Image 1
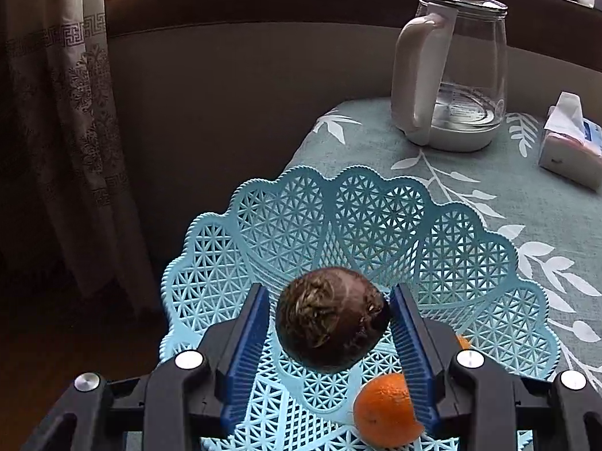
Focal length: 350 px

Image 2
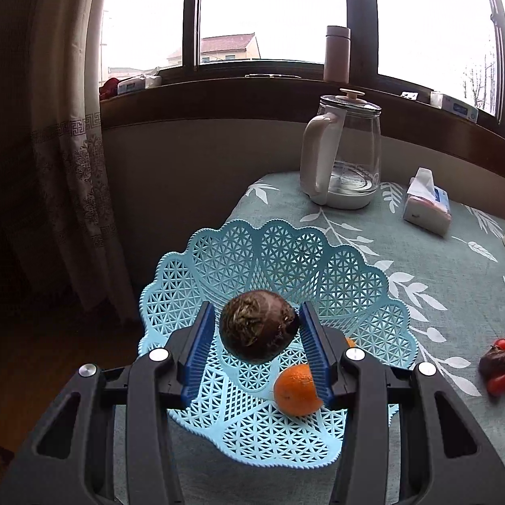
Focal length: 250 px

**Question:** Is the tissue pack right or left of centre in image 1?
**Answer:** Right

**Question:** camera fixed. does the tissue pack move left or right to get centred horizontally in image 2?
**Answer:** Left

